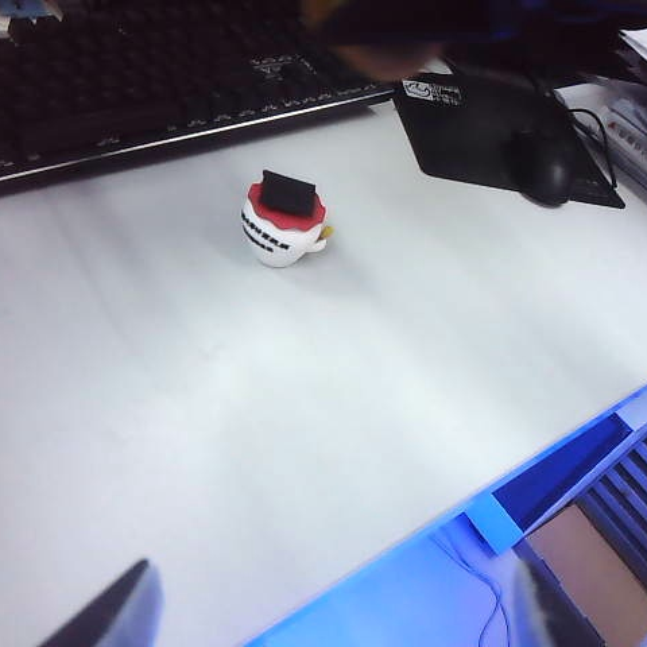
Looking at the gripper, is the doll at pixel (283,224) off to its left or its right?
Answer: Left, that's it.
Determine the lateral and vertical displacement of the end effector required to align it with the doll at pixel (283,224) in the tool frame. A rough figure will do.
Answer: It's 6 cm left and 5 cm down in the gripper's frame.
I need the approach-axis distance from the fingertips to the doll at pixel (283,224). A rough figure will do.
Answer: Around 30 cm forward.
